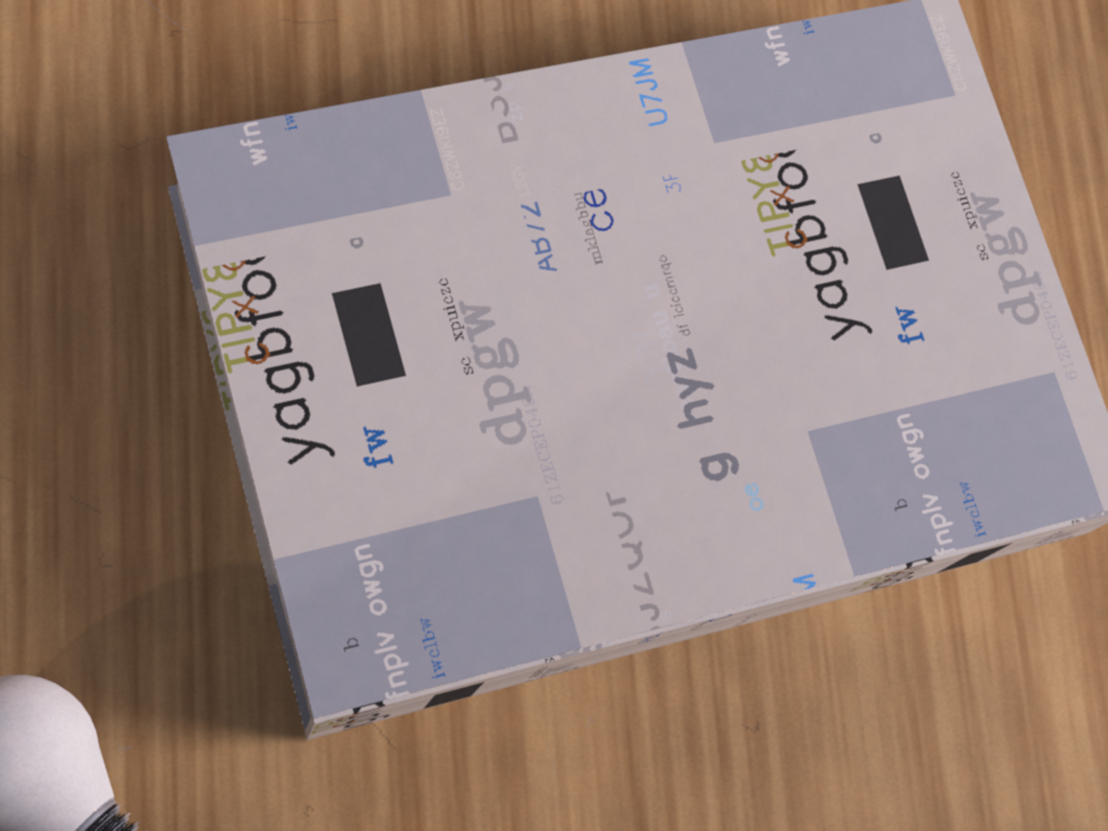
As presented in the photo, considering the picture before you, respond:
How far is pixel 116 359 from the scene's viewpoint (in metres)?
0.45

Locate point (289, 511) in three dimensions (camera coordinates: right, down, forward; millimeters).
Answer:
(-58, 21, 420)

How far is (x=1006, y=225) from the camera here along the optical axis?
0.47 m

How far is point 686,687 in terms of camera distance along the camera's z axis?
455 mm

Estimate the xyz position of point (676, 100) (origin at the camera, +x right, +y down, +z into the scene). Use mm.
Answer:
(30, -76, 465)

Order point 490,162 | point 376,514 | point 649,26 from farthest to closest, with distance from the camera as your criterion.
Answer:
point 649,26 → point 490,162 → point 376,514

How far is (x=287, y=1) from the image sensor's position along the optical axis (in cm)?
48.7

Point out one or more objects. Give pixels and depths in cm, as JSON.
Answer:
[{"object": "book", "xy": [632, 352], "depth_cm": 44.5}]

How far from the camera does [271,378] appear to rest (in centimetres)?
42.7

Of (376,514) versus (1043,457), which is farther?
(1043,457)

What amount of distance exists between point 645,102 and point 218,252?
109 mm

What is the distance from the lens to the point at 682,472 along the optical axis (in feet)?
1.44

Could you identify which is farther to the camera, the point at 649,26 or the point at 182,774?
the point at 649,26

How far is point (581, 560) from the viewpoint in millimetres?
428

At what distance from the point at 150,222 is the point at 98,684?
0.11m

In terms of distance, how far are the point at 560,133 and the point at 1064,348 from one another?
0.13m

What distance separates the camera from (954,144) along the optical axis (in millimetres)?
476

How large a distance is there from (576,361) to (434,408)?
0.115 feet
